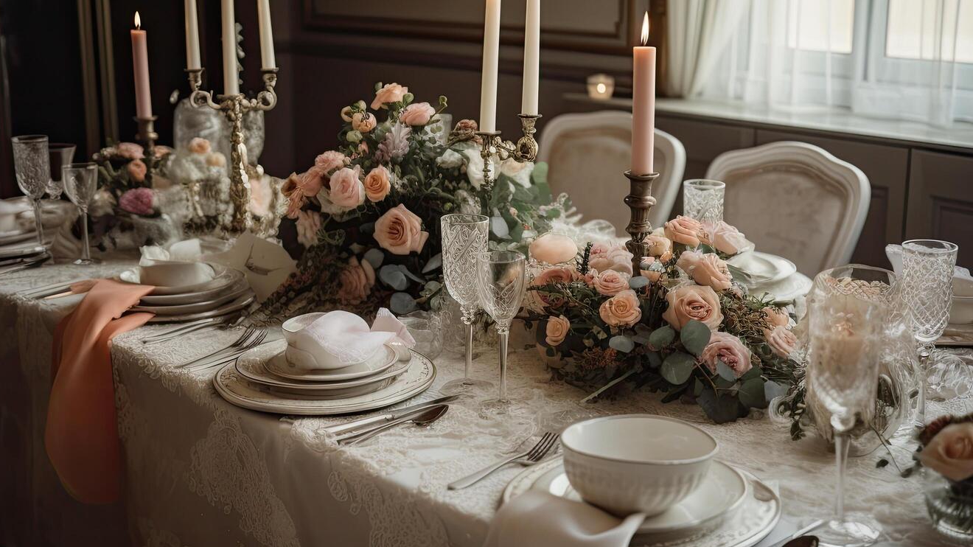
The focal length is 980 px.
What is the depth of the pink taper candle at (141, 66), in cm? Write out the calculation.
Edges: (137, 11), (144, 120)
Actual size ~ 23.4 cm
Apparent size = sqrt((144 - 137)**2 + (120 - 11)**2) = 109 px
Distance = focal length * actual size / apparent size = 980 * 23.4 / 109 = 210.4 cm
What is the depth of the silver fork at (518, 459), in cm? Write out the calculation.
Edges: (450, 490), (559, 434)
Actual size ~ 13.5 cm
Apparent size = sqrt((559 - 450)**2 + (490 - 434)**2) = 123 px
Distance = focal length * actual size / apparent size = 980 * 13.5 / 123 = 107.6 cm
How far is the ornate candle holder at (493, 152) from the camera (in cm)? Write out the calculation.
Edges: (448, 141), (537, 142)
Actual size ~ 13.6 cm
Apparent size = sqrt((537 - 448)**2 + (142 - 141)**2) = 89 px
Distance = focal length * actual size / apparent size = 980 * 13.6 / 89 = 149.8 cm
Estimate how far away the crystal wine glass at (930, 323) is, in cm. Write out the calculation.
Edges: (903, 241), (922, 420)
Actual size ~ 22.1 cm
Apparent size = sqrt((922 - 903)**2 + (420 - 241)**2) = 180 px
Distance = focal length * actual size / apparent size = 980 * 22.1 / 180 = 120.3 cm
